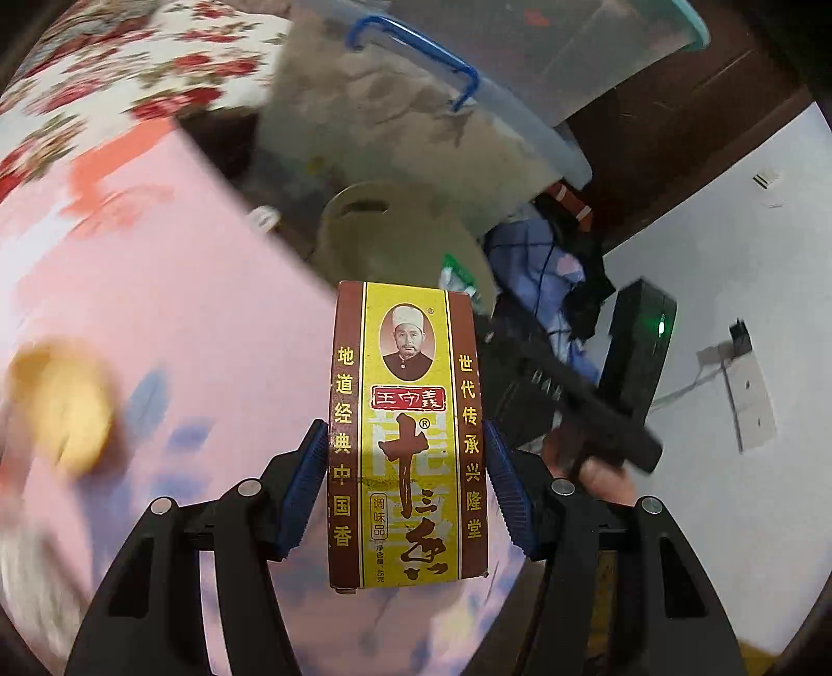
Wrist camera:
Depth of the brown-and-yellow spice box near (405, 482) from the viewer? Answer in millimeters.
103 mm
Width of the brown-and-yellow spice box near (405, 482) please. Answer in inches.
2.2 in
